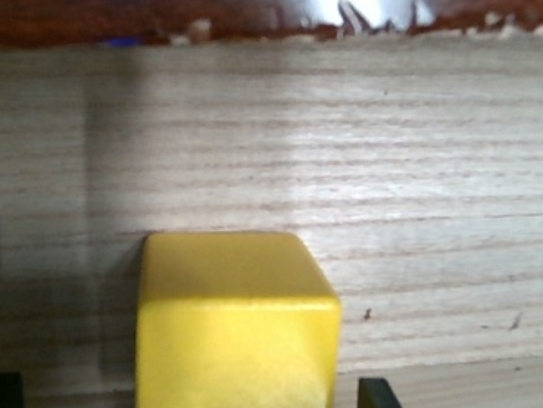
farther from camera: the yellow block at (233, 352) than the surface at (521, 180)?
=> no
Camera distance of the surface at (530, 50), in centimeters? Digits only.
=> 18
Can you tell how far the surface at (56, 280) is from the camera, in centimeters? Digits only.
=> 17
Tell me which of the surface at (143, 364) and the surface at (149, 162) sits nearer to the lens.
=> surface at (143, 364)
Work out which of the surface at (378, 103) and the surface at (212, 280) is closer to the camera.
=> surface at (212, 280)
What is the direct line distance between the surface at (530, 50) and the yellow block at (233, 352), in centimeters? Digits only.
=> 13
